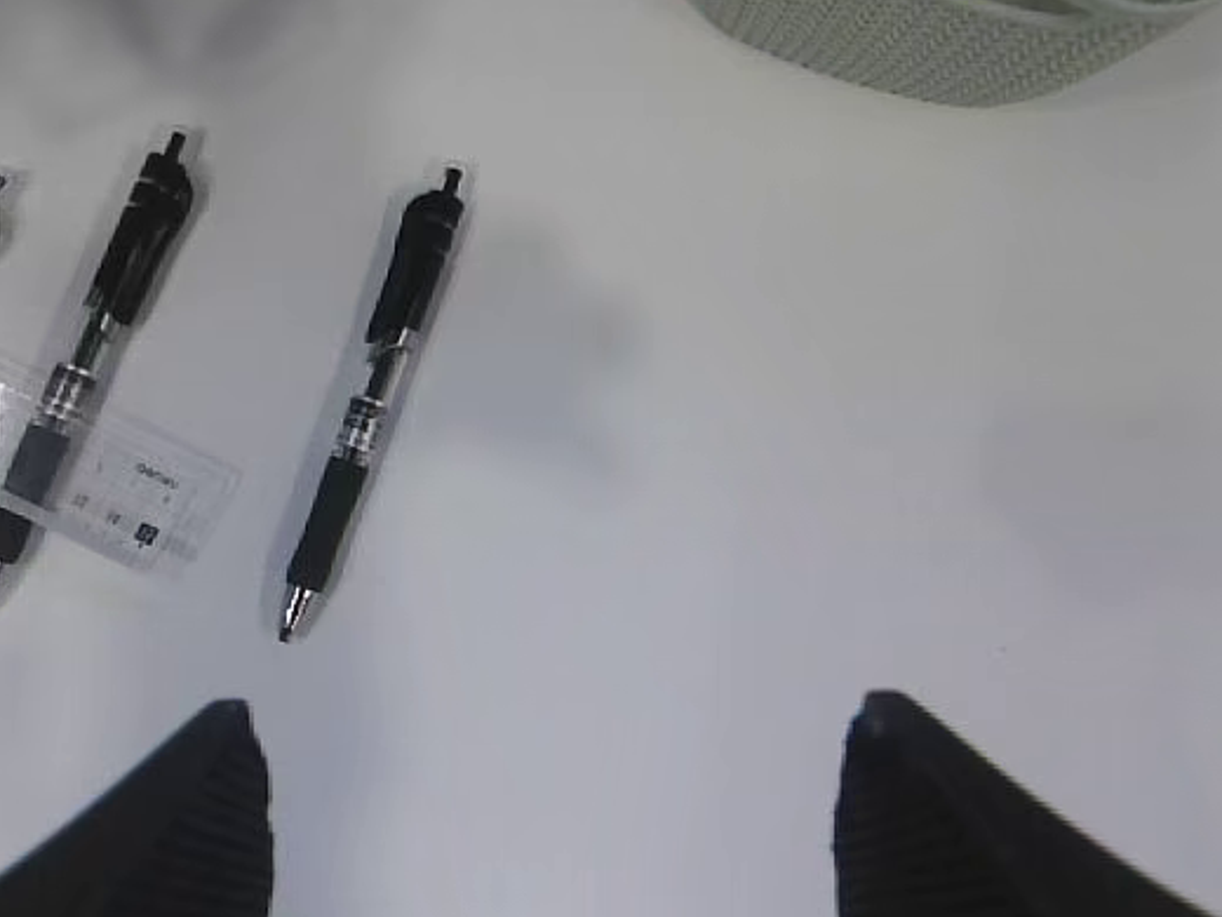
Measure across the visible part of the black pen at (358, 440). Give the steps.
Real size: about 14.6 cm
Edges: (293, 636), (448, 170)
Apparent size = sqrt((448 - 293)^2 + (636 - 170)^2) = 491 px
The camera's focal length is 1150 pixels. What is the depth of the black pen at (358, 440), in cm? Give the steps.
Depth = focal length * real size / apparent size = 1150 * 14.6 / 491 = 34.2 cm
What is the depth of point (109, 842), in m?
0.087
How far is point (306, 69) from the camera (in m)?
0.350
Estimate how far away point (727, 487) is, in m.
0.349
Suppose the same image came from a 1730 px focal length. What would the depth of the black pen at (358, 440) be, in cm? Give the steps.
Depth = focal length * real size / apparent size = 1730 * 14.6 / 491 = 51.4 cm
